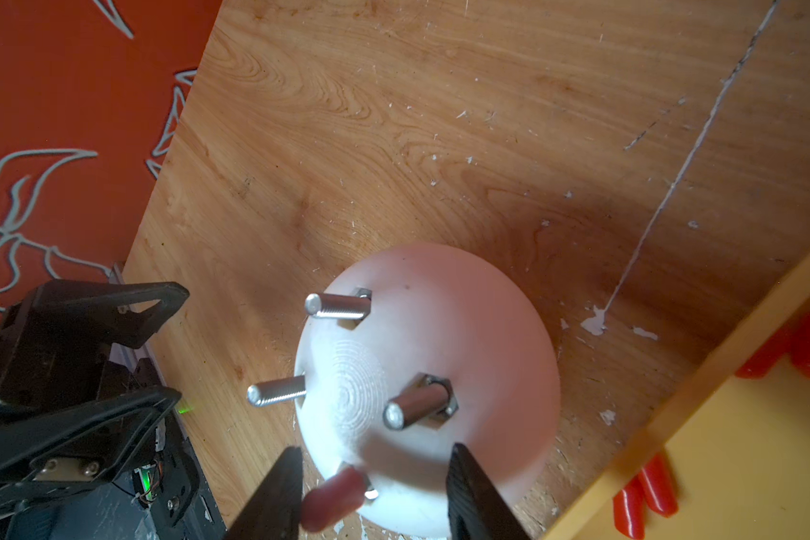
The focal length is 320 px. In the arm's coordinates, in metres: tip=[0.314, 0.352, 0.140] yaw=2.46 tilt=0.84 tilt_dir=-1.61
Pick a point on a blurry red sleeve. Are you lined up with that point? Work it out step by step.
Blurry red sleeve: pixel (329, 498)
Where the gripper would land if lowered straight down: (389, 456)
Offset right in the image ≈ -0.012 m
Offset up in the image ≈ -0.009 m
Image right, in the arm's axes = (cos(yaw), sin(yaw)) = (cos(2.46), sin(2.46)) = (-0.777, 0.630)
Image up, in the arm's axes = (-sin(yaw), cos(yaw)) = (-0.630, -0.777)
Move = offset right × image right + offset up × image up = -0.012 × (-0.777, 0.630) + (-0.009) × (-0.630, -0.777) = (0.015, -0.001) m
Target = tip + move = (0.314, 0.352) + (0.015, -0.001) = (0.329, 0.351) m
Distance to move = √(0.015² + (-0.001)²) = 0.015 m
Lined up (within 0.02 m)? 0.015 < 0.02, so yes
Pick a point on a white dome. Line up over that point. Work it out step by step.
White dome: pixel (473, 347)
Where the gripper would land if lowered straight down: (389, 456)
Offset right in the image ≈ 0.022 m
Offset up in the image ≈ 0.031 m
Image right, in the arm's axes = (cos(yaw), sin(yaw)) = (cos(2.46), sin(2.46)) = (-0.777, 0.630)
Image up, in the arm's axes = (-sin(yaw), cos(yaw)) = (-0.630, -0.777)
Move = offset right × image right + offset up × image up = 0.022 × (-0.777, 0.630) + 0.031 × (-0.630, -0.777) = (-0.037, -0.010) m
Target = tip + move = (0.314, 0.352) + (-0.037, -0.010) = (0.277, 0.342) m
Distance to move = √((-0.037)² + (-0.010)²) = 0.038 m
Lined up before the move (within 0.02 m)? 0.038 ≥ 0.02, so no
